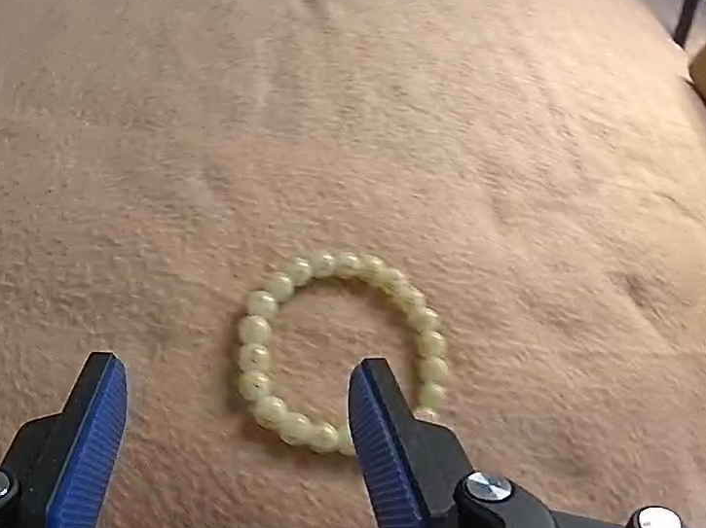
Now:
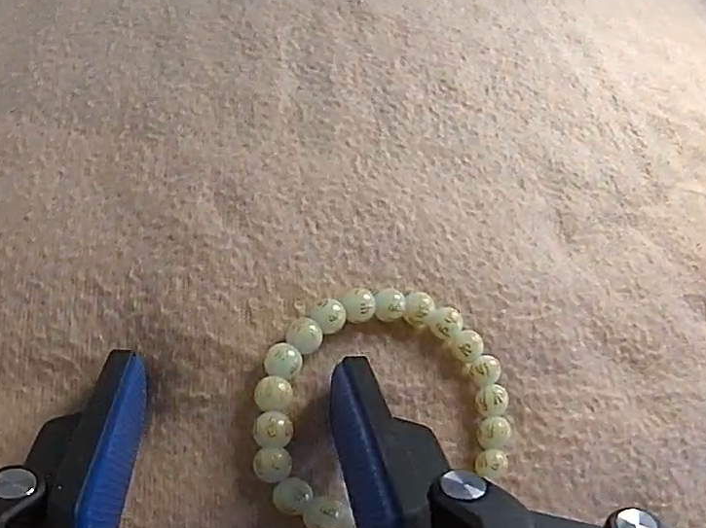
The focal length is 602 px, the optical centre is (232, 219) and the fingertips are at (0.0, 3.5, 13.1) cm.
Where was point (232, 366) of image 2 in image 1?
[221, 308]
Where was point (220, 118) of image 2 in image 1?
[207, 114]
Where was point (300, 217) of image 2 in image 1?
[273, 195]
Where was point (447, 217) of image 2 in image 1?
[395, 199]
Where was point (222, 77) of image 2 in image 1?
[208, 80]
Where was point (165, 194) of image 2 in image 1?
[163, 174]
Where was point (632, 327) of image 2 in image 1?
[557, 295]
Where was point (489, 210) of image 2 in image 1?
[431, 194]
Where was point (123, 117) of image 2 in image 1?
[127, 111]
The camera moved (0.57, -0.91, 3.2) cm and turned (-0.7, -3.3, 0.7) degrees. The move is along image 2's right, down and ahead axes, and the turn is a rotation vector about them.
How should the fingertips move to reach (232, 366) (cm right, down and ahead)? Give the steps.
In image 1: (221, 308)
Lens distortion: small
With the camera's turn undone = (221, 308) rotated by (0.7, 3.3, -0.7) degrees = (257, 300)
Parallax in y = 300 - 366 = -66 px
Pixels from centre = 300 - 219 = 81 px
Depth = (focal length * move down - pixels from centre * move ahead) / parallax = (602 * (-0.91) - 81 * 3.2) / (-66) = (-547.82 - 259.2) / (-66) = -807.02 / (-66) = 12.2 cm
Right of the camera = (x - centre x) * depth / focal length = (232 - 232) * 12.2 / 602 = 0.0 cm
Down from the camera = (y - centre y) * depth / focal length = (366 - 219) * 12.2 / 602 = 3.0 cm
Offset = (right, down, depth) - fingertips = (0.0, 3.0, 12.2) - (0.0, 3.5, 13.1) = (0.0, -0.5, -0.9) cm
If I closed now, would that point be between the fingertips? yes
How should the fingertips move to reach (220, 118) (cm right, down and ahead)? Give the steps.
In image 1: (207, 114)
Lens distortion: small
With the camera's turn undone = (207, 114) rotated by (0.7, 3.3, -0.7) degrees = (240, 107)
Parallax in x = 240 - 220 = 20 px
Pixels from centre = 240 - 232 = 8 px
Depth = (focal length * move right - pixels from centre * move ahead) / parallax = (602 * 0.57 - 8 * 3.2) / 20 = (343.14 - 25.6) / 20 = 317.54 / 20 = 15.9 cm
Right of the camera = (x - centre x) * depth / focal length = (220 - 232) * 15.9 / 602 = -0.3 cm
Down from the camera = (y - centre y) * depth / focal length = (118 - 219) * 15.9 / 602 = -2.7 cm
Offset = (right, down, depth) - fingertips = (-0.3, -2.7, 15.9) - (0.0, 3.5, 13.1) = (-0.3, -6.2, 2.8) cm
If I closed now, would that point be between the fingertips? no
